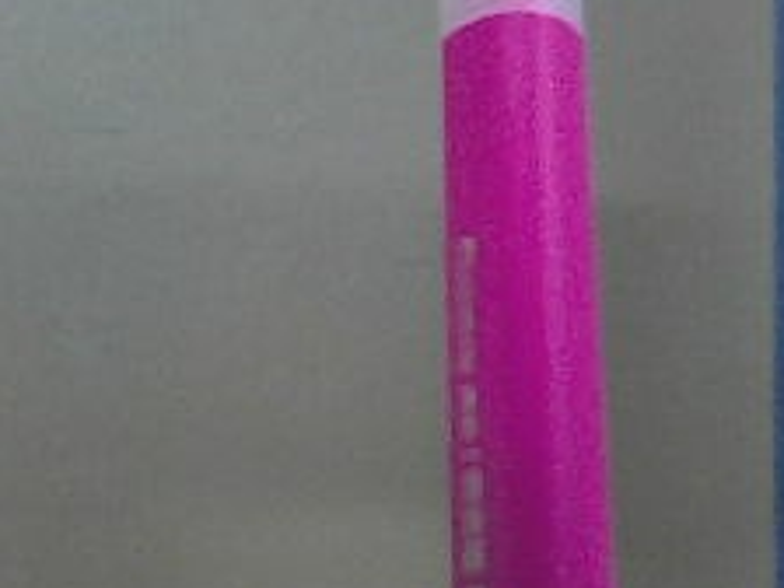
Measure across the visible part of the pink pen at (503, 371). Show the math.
Actual size ≈ 1.4 cm
Endpoints: (450, 374), (600, 367)
Size in the image = √((600 - 450)² + (374 - 367)²) = 150 px
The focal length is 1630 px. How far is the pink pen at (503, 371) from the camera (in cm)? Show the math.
Distance from the camera = focal length · actual size / size in the image = 1630 · 1.4 / 150 = 15.2 cm
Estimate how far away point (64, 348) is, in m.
0.219
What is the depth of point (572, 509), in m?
0.149
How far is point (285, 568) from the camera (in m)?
0.211
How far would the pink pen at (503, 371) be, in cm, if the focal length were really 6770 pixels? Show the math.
Distance from the camera = focal length · actual size / size in the image = 6770 · 1.4 / 150 = 63.2 cm
